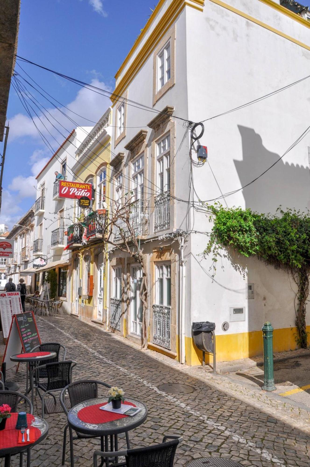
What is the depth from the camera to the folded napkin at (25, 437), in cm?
319.5
